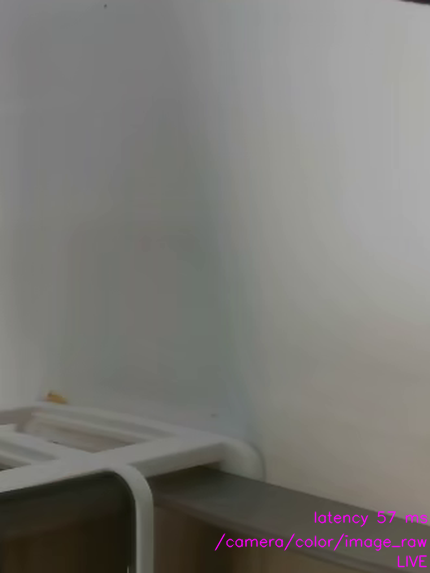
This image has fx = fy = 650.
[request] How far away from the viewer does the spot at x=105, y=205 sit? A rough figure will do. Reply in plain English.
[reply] Seen from the camera, the spot at x=105, y=205 lies at a depth of 49cm.
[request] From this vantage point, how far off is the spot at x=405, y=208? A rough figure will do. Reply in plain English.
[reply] The camera is separated from the spot at x=405, y=208 by 36cm.
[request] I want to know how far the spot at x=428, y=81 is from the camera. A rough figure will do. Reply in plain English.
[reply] Judging by eye, the spot at x=428, y=81 is 35cm from the camera.
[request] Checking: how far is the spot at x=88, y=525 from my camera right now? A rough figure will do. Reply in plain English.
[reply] The spot at x=88, y=525 is at a depth of 31cm.
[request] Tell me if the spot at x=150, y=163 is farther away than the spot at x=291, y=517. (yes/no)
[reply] yes
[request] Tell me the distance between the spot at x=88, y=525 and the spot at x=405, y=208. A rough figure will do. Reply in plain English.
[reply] The real-world distance between the spot at x=88, y=525 and the spot at x=405, y=208 is approximately 23cm.
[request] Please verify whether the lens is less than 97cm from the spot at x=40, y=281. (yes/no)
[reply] yes
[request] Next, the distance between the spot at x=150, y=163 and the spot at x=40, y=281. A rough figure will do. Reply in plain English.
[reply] The vector from the spot at x=150, y=163 to the spot at x=40, y=281 has a length of 14cm.
